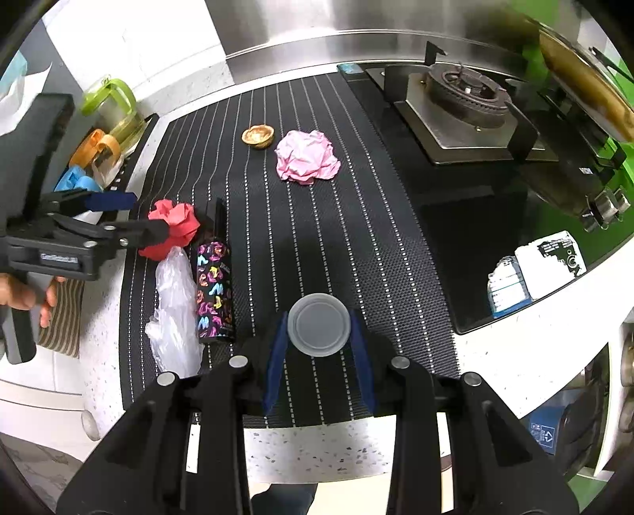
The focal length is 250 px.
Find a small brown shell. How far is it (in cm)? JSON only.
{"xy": [258, 136], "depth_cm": 23.9}
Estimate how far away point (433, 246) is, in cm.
17.2
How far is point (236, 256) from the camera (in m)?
0.195
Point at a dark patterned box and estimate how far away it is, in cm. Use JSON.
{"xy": [214, 292], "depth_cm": 16.0}
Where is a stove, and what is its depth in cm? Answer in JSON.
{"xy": [464, 106], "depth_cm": 19.8}
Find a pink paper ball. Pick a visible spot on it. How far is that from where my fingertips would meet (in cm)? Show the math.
Where the fingertips would meet: at (318, 324), depth: about 12.9 cm
Pink paper ball: at (307, 156), depth: about 18.6 cm
Forward = object depth - fingertip depth = 18.6 - 12.9 = 5.7 cm
Right of the fingertips: about -0.8 cm
Down from the fingertips: about -11.8 cm
Straight-line distance = sqrt(forward^2 + right^2 + down^2) = sqrt(5.7^2 + (-0.8)^2 + (-11.8)^2) = 13.1 cm
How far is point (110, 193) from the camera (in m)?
0.168
